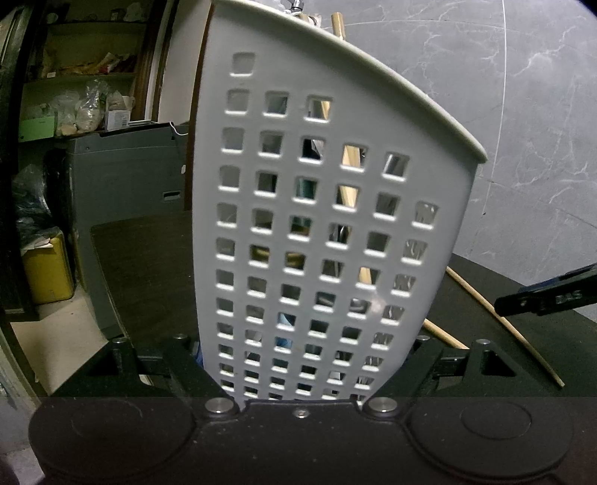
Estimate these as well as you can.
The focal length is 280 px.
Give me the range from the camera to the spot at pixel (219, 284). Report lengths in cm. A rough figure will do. The depth is 8 cm.
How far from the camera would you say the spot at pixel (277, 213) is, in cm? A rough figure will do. 7 cm.
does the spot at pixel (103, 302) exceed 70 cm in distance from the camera yes
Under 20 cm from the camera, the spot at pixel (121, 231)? no
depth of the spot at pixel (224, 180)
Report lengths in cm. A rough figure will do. It's roughly 7 cm from the lens.
